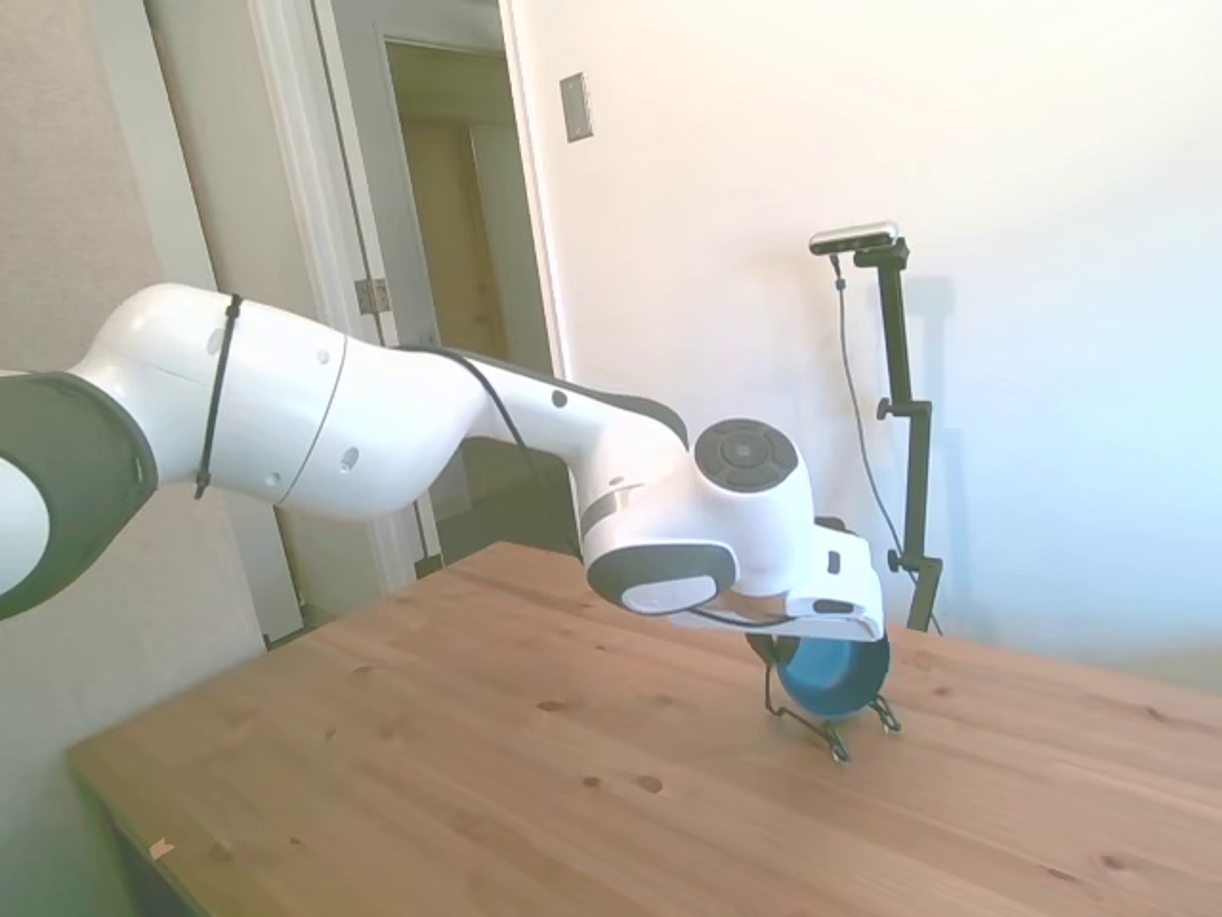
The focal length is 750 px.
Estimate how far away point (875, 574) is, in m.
0.632
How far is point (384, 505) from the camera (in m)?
0.442
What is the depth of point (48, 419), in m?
0.319
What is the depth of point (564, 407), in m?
0.573
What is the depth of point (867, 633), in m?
0.645
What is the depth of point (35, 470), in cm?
30.9
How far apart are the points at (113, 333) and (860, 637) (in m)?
0.585
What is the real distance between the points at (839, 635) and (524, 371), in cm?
35.9
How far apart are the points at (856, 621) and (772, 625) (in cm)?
7.4
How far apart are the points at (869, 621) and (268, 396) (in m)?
0.482
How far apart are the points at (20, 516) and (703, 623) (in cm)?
52.6
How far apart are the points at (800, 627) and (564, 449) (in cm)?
26.5
